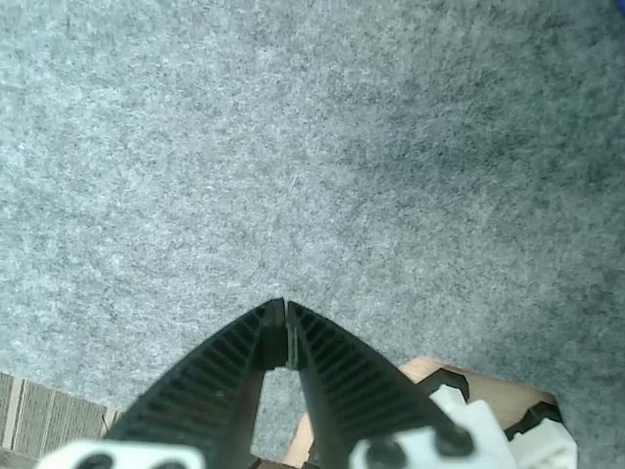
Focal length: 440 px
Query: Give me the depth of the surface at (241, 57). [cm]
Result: 17.9 centimeters.
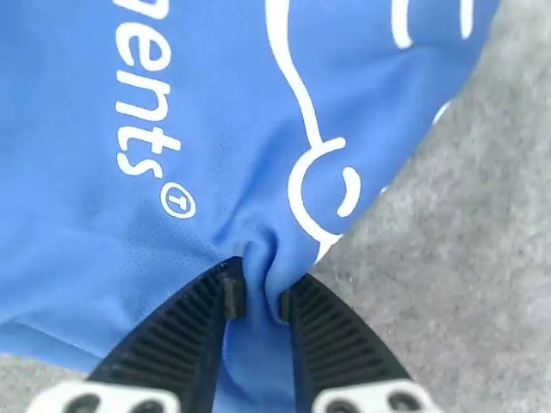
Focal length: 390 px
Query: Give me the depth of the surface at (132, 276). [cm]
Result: 13.4 centimeters.
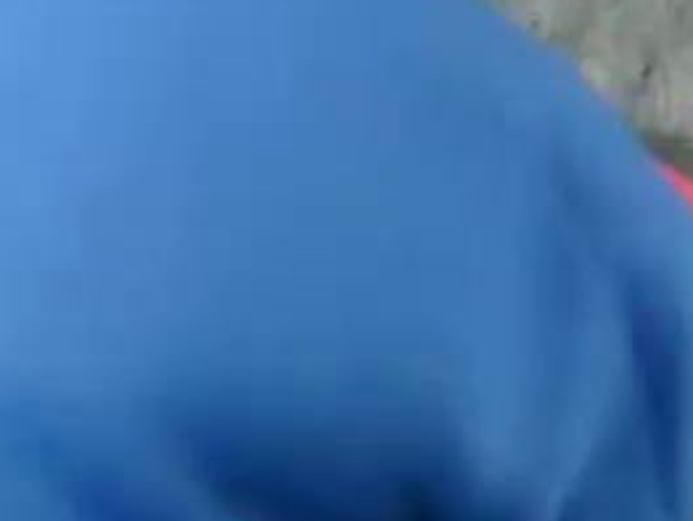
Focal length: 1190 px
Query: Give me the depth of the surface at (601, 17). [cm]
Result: 17.3 centimeters.
